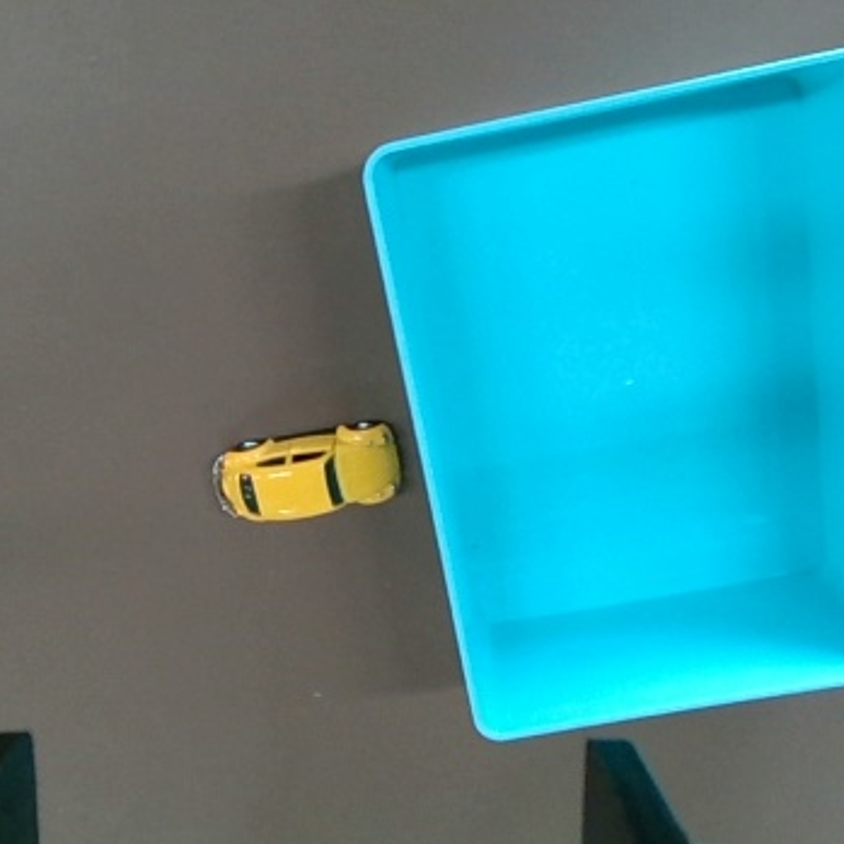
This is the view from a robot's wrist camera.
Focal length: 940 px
[request] The cyan plastic bin seen at (656, 288) is the goal: which vertical direction on screen gets the yellow beetle car there?
[reply] Up
[request] To bring the cyan plastic bin seen at (656, 288) to the yellow beetle car, should the robot move it toward the left or the right side of the image?
[reply] Left
